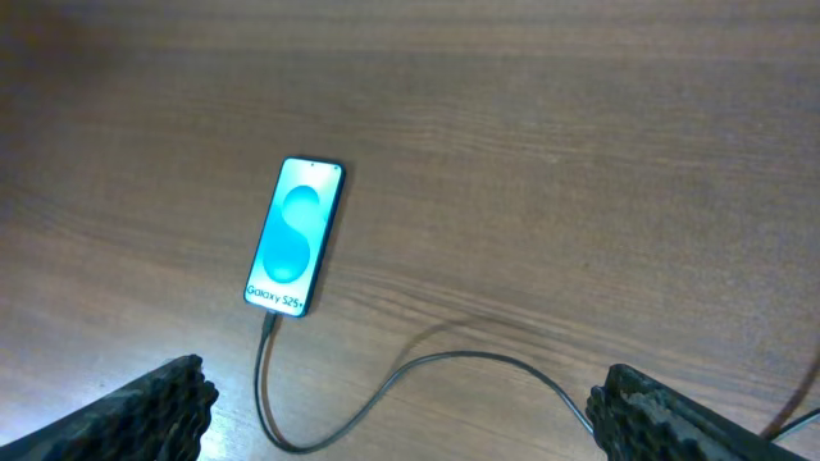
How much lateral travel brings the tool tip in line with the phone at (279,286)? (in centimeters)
Left 12.8 cm.
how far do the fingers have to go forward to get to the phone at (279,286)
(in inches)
11.1 in.
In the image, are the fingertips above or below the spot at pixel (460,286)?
Below.
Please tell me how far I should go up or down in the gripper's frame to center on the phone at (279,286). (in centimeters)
Down 15.4 cm.
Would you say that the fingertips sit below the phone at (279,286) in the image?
Yes.
